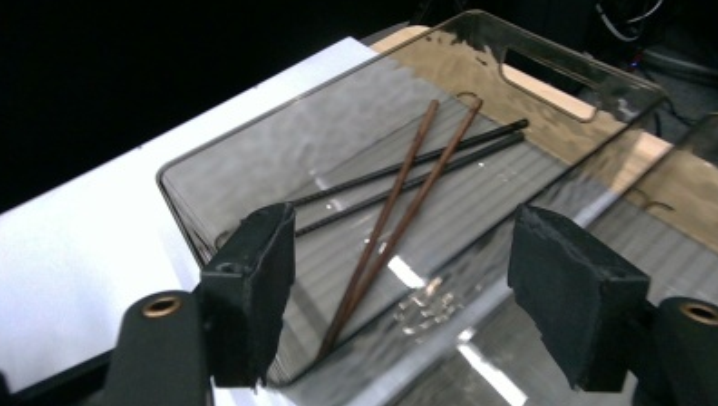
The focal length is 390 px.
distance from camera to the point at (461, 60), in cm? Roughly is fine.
approx. 33 centimeters

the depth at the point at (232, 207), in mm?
approx. 280 millimeters

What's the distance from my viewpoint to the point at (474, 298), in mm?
approx. 234 millimeters

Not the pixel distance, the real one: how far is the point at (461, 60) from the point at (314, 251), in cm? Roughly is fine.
approx. 20 centimeters

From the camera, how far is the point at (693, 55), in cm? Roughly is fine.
approx. 127 centimeters

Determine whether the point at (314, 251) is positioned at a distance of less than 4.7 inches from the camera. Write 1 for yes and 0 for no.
0

